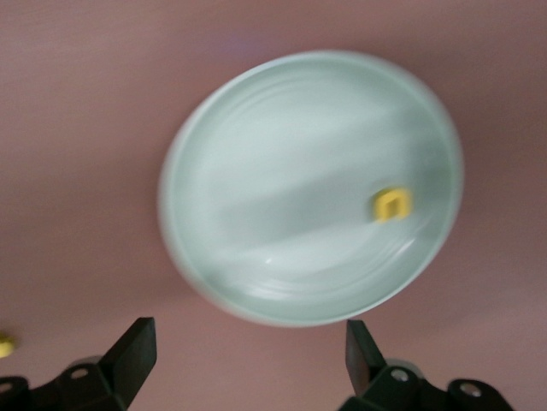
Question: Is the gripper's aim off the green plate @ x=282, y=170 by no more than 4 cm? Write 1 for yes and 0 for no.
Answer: 0

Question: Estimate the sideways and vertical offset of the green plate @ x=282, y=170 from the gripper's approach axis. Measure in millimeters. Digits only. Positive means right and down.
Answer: (16, -76)

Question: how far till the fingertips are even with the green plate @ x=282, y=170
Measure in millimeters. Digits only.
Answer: 76

